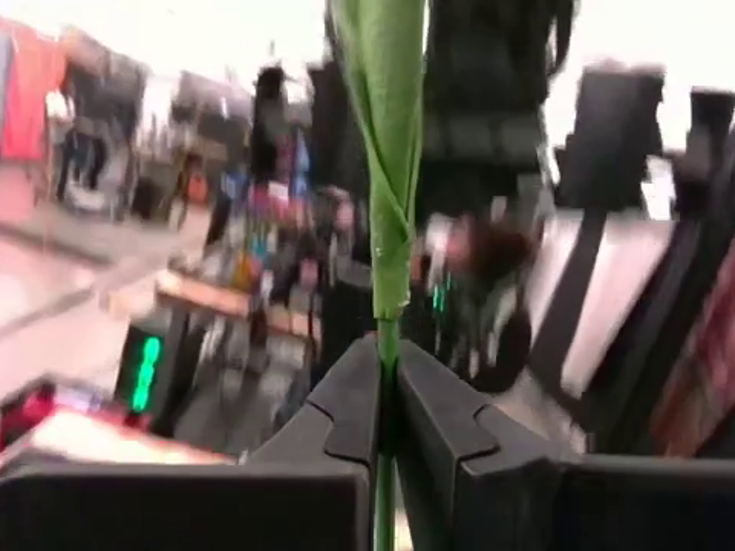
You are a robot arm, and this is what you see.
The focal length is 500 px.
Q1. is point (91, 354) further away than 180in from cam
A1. No.

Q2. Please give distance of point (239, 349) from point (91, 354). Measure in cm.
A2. 89.9cm.

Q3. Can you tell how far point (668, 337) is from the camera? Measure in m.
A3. 0.623m.

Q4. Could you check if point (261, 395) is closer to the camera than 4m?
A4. Yes.

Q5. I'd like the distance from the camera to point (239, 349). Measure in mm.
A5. 2731mm.

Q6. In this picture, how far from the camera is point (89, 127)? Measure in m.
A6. 4.945m.

